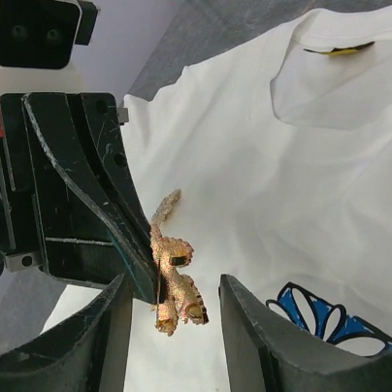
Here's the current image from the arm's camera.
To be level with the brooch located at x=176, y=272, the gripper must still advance 0.009 metres.
